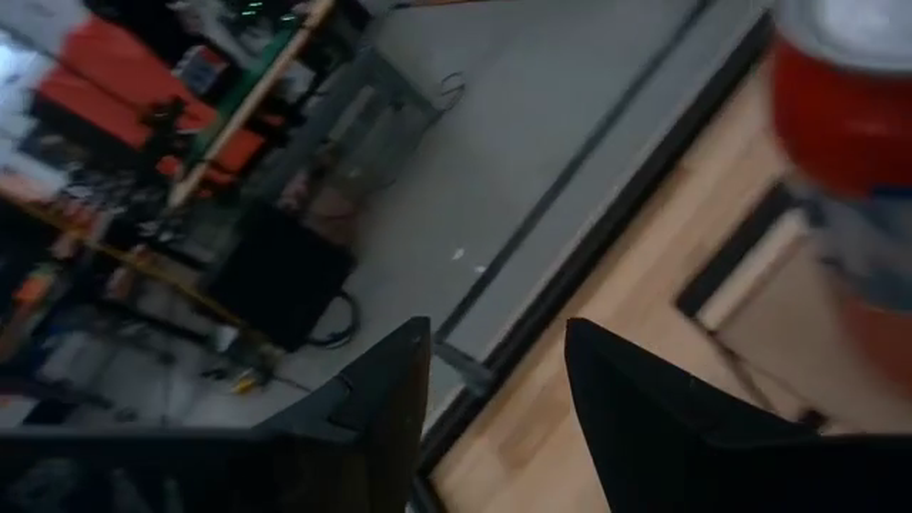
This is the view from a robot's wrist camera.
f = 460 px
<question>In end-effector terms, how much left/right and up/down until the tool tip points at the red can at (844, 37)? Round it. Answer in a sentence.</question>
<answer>In the plane perpendicular to the gripper's axis, the tool must move to align with the red can at (844, 37) by 5 centimeters to the right and 6 centimeters up.</answer>
